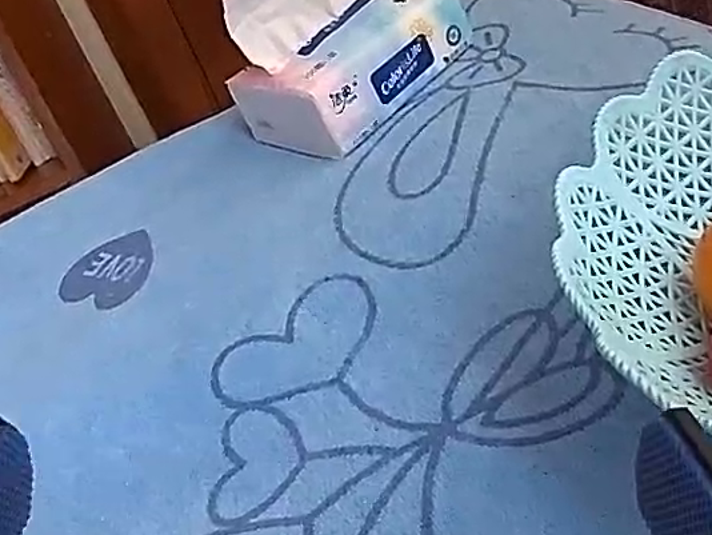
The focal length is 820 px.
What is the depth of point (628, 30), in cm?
44.8
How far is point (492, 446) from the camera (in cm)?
25.2
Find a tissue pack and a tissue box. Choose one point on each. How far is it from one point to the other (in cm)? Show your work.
Tissue pack: at (315, 92), depth ≈ 44.1 cm
Tissue box: at (390, 44), depth ≈ 46.7 cm
Difference across the image ≈ 5.3 cm
Depth difference = 46.7 - 44.1 = 2.6 cm
Total distance = √(difference across the image² + depth difference²) = √(5.3² + 2.6²) = 5.9 cm
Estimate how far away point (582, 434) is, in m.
0.241
